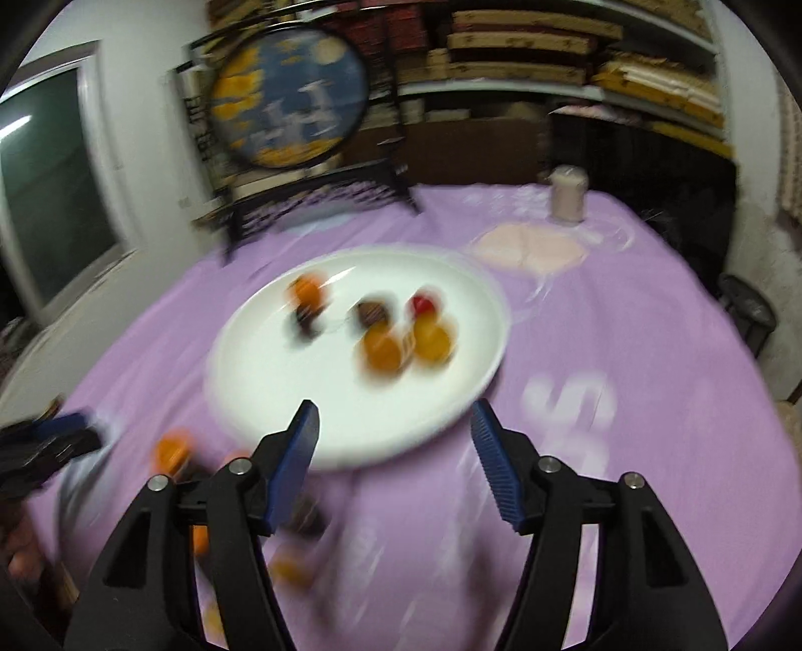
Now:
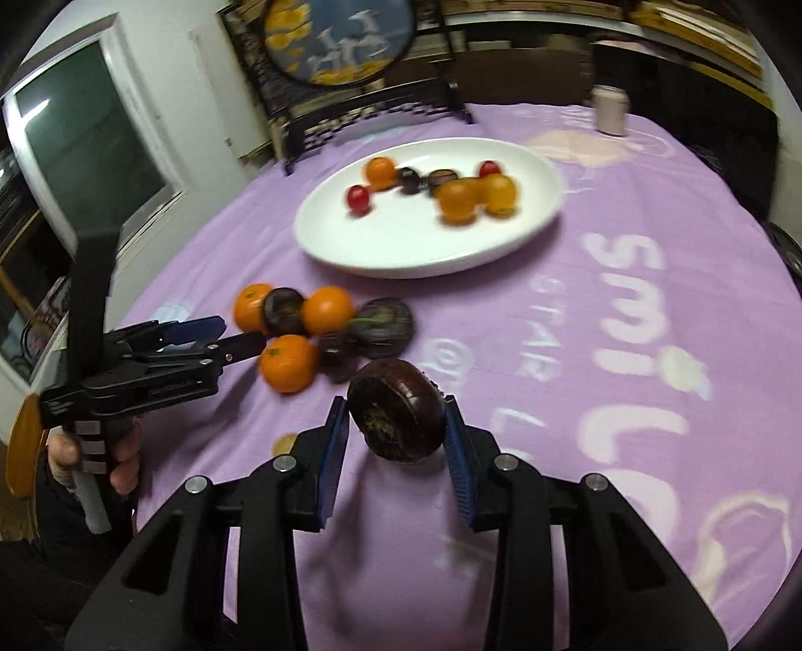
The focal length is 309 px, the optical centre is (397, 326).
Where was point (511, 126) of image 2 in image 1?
[458, 220]
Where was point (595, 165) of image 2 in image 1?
[547, 273]
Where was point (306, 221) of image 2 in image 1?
[222, 355]
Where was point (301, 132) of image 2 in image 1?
[240, 217]
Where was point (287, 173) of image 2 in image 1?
[225, 262]
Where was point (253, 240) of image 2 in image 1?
[179, 354]
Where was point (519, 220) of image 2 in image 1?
[453, 372]
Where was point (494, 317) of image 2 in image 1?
[414, 505]
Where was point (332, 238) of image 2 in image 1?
[250, 379]
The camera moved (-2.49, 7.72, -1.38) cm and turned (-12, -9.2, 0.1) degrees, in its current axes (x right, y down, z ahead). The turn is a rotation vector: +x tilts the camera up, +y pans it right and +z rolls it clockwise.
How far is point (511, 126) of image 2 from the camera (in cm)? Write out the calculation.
Match in image 1: (458, 220)
Lens distortion: too large to triangulate
Depth: about 42.9 cm
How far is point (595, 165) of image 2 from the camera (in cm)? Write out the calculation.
Match in image 1: (547, 273)
Lens distortion: too large to triangulate
Depth: about 28.6 cm
